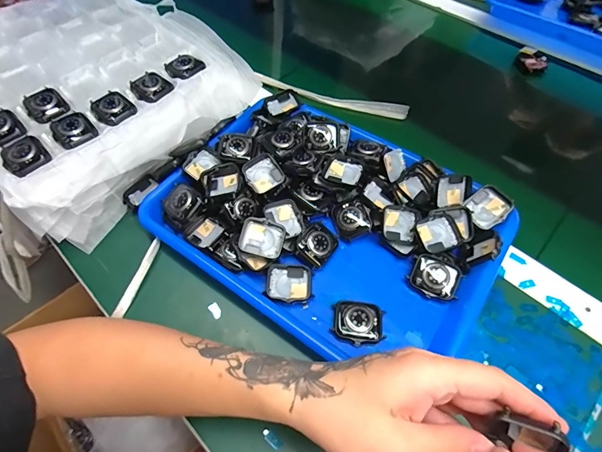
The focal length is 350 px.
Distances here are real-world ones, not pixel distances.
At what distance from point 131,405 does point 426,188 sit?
0.348 meters

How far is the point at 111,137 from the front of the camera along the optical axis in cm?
35.4

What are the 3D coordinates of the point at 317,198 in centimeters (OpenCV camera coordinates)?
(1.7, -3.0, 38.1)

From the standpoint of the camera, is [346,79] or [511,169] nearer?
[511,169]

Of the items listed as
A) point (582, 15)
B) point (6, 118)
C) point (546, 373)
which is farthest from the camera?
point (582, 15)

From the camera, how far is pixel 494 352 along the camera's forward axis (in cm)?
32.5

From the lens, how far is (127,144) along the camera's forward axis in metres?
0.354

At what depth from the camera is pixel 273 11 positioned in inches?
36.06

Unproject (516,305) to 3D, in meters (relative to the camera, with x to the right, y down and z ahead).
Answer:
(0.205, 0.076, 0.349)

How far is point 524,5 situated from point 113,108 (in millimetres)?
703

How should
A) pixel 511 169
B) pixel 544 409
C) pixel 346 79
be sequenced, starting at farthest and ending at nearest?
1. pixel 346 79
2. pixel 511 169
3. pixel 544 409

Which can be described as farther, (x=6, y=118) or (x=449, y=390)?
(x=6, y=118)

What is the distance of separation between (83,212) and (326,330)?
0.272m

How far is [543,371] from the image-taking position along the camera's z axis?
0.316m

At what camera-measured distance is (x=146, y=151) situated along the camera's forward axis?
36.6 cm

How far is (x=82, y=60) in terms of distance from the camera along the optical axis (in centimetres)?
41.3

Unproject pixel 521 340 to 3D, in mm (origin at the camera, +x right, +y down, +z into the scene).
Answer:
(199, 104, 333)

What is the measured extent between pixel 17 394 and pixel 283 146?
1.036 feet

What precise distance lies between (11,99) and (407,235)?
1.471ft

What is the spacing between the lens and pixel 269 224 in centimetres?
35.6

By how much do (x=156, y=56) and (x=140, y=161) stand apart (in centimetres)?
16.0

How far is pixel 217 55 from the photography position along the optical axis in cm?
42.6

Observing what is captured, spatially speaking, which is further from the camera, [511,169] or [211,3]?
[511,169]
